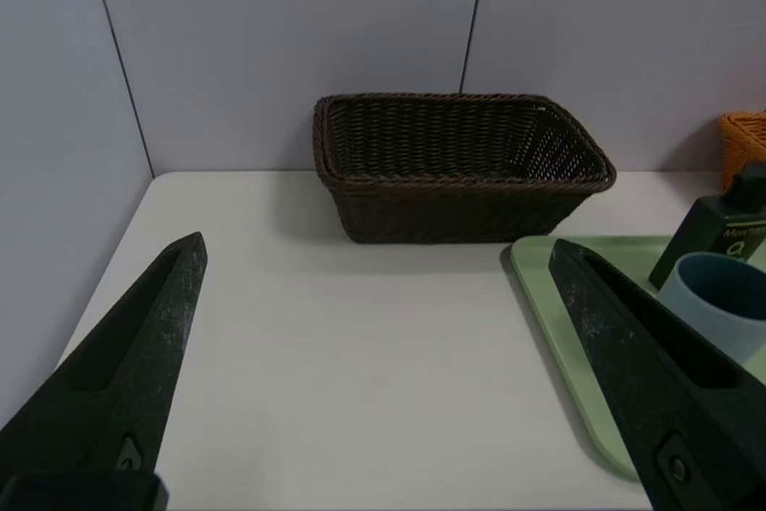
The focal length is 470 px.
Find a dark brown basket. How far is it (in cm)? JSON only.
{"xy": [410, 186], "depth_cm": 42.1}
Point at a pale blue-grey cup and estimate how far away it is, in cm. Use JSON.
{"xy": [718, 291], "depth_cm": 35.4}
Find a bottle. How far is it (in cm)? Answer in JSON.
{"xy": [731, 219], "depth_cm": 38.5}
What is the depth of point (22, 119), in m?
0.36
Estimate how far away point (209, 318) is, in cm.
43.6
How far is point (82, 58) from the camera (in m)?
0.45
